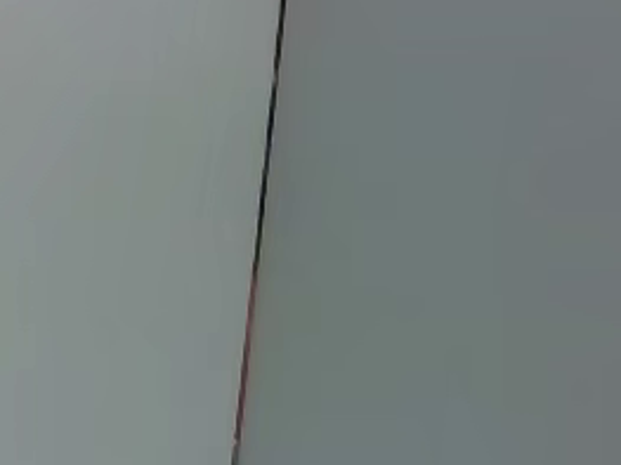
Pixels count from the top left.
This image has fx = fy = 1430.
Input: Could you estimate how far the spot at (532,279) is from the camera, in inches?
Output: 27.7 inches
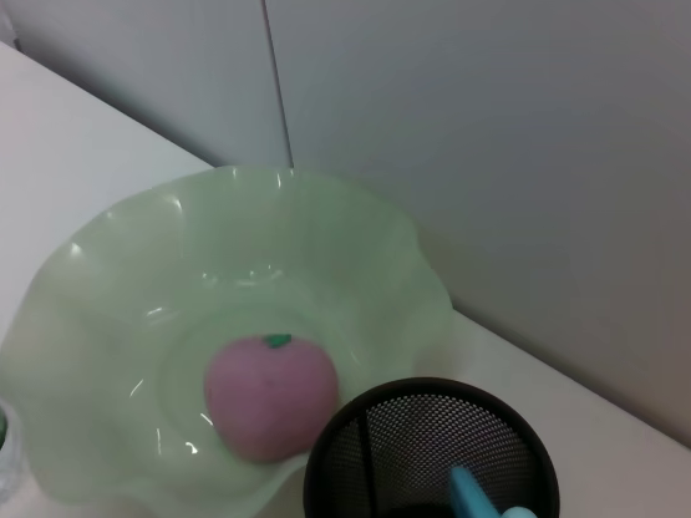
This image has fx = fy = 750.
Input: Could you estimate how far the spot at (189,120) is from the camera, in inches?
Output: 21.0 inches
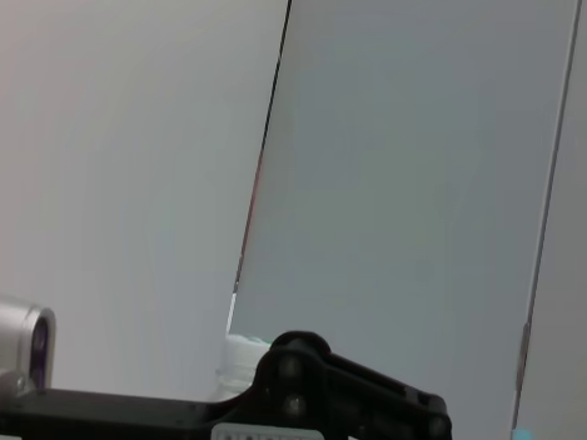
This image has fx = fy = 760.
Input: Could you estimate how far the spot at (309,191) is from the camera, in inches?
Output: 30.5 inches
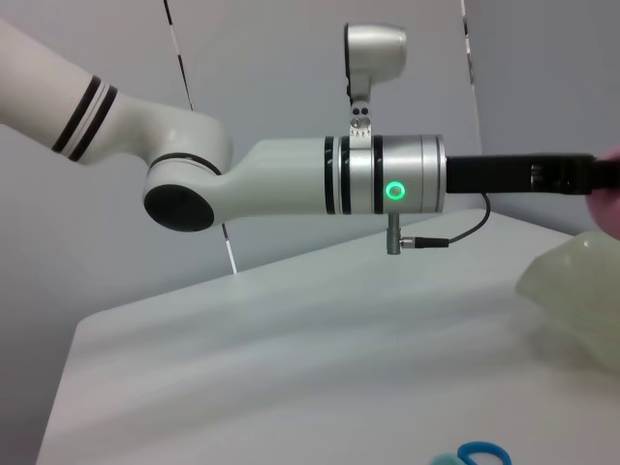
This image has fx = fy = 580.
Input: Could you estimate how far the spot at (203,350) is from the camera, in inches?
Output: 23.7 inches
